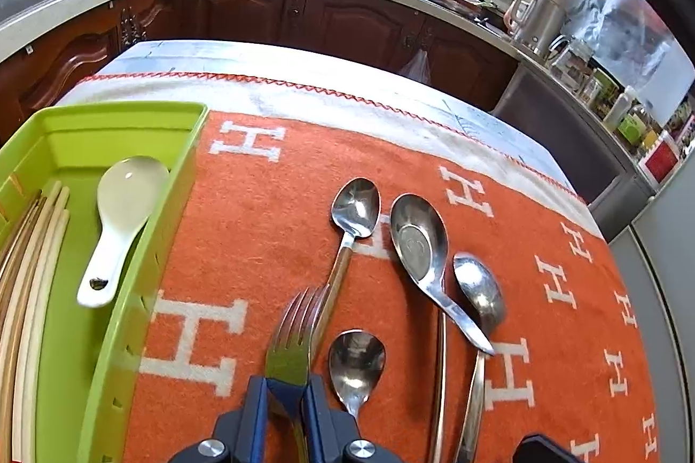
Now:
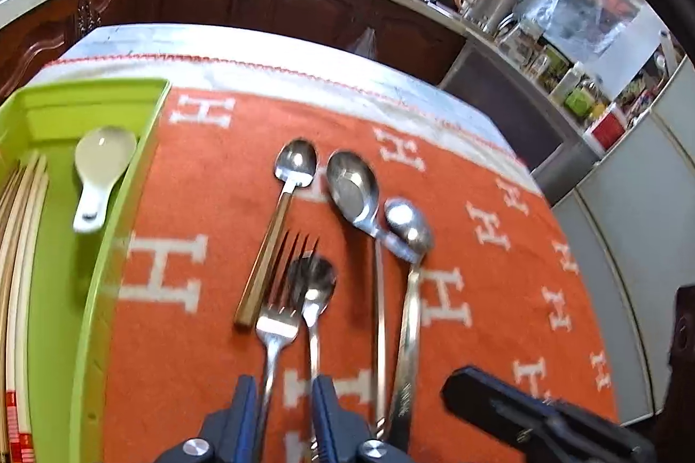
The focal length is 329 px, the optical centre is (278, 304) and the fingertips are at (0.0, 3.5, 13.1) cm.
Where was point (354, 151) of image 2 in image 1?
[420, 195]
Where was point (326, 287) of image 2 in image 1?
[372, 374]
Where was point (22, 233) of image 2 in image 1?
[34, 280]
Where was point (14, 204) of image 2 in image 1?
[29, 244]
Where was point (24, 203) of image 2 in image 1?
[39, 244]
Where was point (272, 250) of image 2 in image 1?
[324, 321]
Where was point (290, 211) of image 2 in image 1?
[349, 271]
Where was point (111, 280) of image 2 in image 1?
[131, 350]
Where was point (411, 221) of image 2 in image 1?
[480, 284]
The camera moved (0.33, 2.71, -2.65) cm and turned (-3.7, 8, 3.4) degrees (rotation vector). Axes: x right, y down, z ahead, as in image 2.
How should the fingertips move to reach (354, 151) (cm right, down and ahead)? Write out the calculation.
Same point in image 1: (420, 195)
Lens distortion: too large to triangulate
Depth ≈ 24.1 cm
Right of the camera ≈ 6.2 cm
Down from the camera ≈ -12.4 cm
From the fingertips = (right, down, depth) − fingertips = (6.2, -12.4, 24.1) − (0.0, 3.5, 13.1) = (6.2, -15.9, 11.0) cm
Would the fingertips close on that exact spot? no
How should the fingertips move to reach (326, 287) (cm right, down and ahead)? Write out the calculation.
Same point in image 1: (372, 374)
Lens distortion: small
Corrected for the turn = (372, 374) rotated by (3.7, -8, -3.4) degrees = (326, 346)
Shift in y = 346 − 287 = 59 px
Pixels from centre = 346 − 304 = 42 px
Depth = (focal length × move down − pixels from centre × move ahead) / shift = (329 × 2.71 − 42 × (-2.65)) / 59 = (891.59 − (-111.3)) / 59 = 1002.89 / 59 = 17.0 cm
Right of the camera = (x − centre x) × depth / focal length = (326 − 278) × 17.0 / 329 = 2.5 cm
Down from the camera = (y − centre y) × depth / focal length = (287 − 304) × 17.0 / 329 = -0.9 cm
From the fingertips = (right, down, depth) − fingertips = (2.5, -0.9, 17.0) − (0.0, 3.5, 13.1) = (2.5, -4.4, 3.9) cm
Would the fingertips close on that exact spot? no
